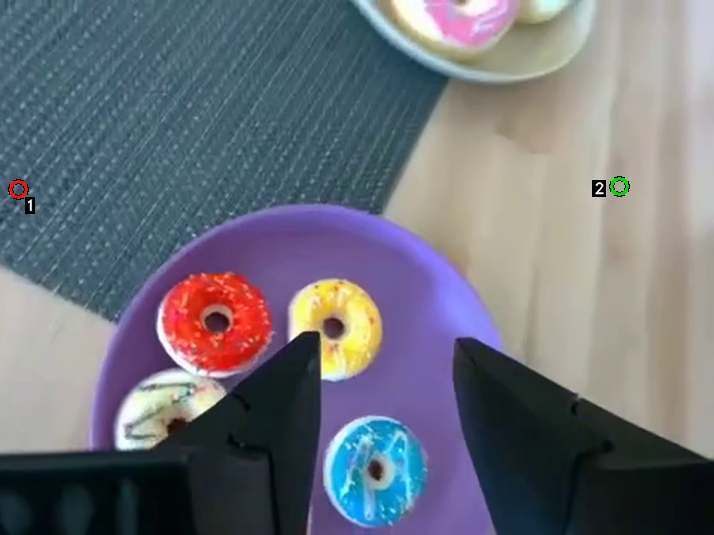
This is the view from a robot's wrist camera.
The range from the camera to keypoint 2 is 15 inches.
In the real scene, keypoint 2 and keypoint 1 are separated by 16 inches, point to point.
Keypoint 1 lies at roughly 9 inches from the camera.
